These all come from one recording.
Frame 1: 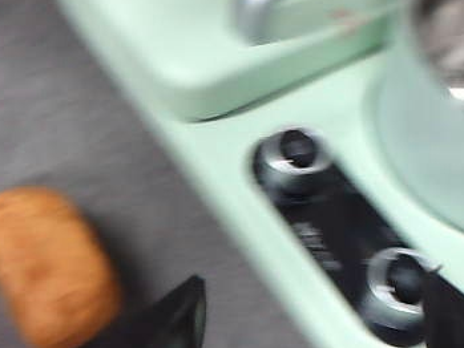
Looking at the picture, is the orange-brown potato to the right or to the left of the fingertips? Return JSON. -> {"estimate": "left"}
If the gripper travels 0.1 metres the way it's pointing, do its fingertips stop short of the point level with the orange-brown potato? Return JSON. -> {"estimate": true}
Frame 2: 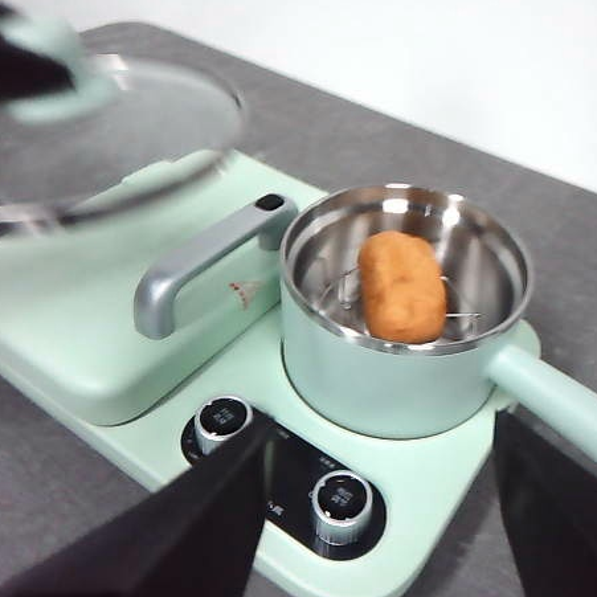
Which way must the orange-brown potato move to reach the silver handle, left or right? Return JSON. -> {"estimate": "left"}
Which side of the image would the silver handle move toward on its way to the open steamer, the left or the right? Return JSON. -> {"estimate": "right"}
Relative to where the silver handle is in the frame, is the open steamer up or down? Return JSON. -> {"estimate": "down"}
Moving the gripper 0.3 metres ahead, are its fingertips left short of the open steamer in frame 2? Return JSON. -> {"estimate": false}
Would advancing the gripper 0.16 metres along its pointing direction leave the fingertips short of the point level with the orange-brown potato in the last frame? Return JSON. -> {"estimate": true}
